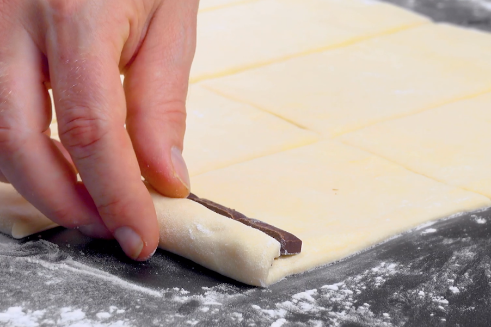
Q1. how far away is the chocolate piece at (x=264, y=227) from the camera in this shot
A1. approximately 15.3 inches

